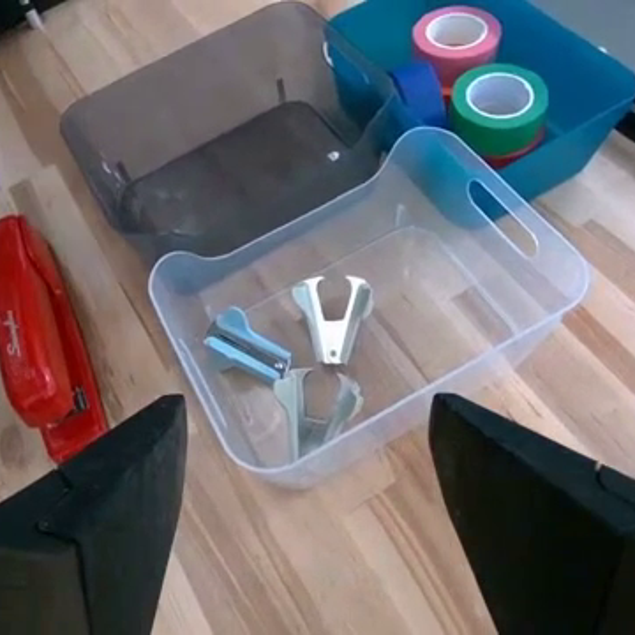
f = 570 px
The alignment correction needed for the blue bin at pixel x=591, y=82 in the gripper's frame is 0.202 meters to the right and 0.070 meters up.
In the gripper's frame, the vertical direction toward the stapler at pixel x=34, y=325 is down.
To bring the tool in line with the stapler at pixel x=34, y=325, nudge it left.
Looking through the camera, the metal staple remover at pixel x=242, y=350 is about 0.347 meters away.
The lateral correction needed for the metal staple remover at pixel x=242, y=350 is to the left.
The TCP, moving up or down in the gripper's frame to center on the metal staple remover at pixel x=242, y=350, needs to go 0.085 meters down.
